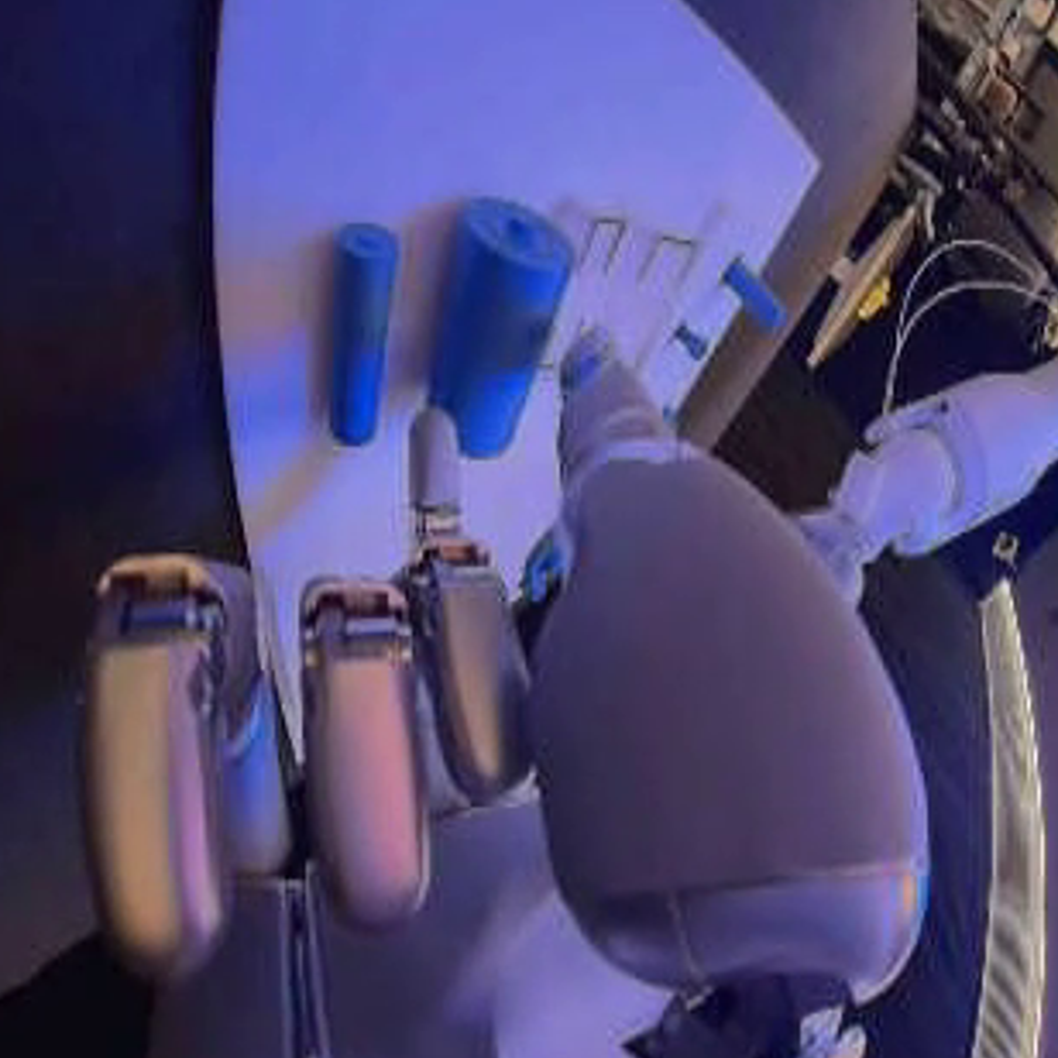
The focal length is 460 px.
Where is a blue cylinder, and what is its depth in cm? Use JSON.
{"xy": [510, 266], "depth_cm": 10.8}
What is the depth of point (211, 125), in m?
0.061
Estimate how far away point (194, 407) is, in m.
0.096
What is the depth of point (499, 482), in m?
0.248
